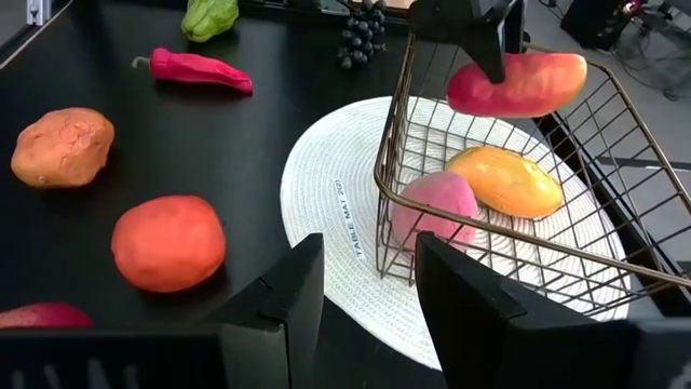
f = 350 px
How far does pixel column 263, row 64 sit from pixel column 593, row 273 (inches)?
18.5 in or so.

Check whether the distance from the camera to pixel column 263, row 64 is below 34 in. (Y/N)
Y

From the camera, how far is pixel column 513, row 360 (inches)?
2.2 in, roughly.

How much distance separates the camera from pixel column 593, row 273 (inches)?
The depth is 12.6 in.

How far is pixel column 290, row 101 from me, looking through this camera (inches)?
Somewhere near 18.0 in.

Say the depth of pixel column 637, row 160. Report lengths in inches.
The camera is 76.9 in from pixel column 637, row 160.

Work out how far pixel column 137, row 122 is from pixel column 513, row 360. Report lengths in inches.
~17.1 in

What's the 3D distance pixel column 290, row 101 to pixel column 637, row 160 (inches)?
Looks like 89.7 in.

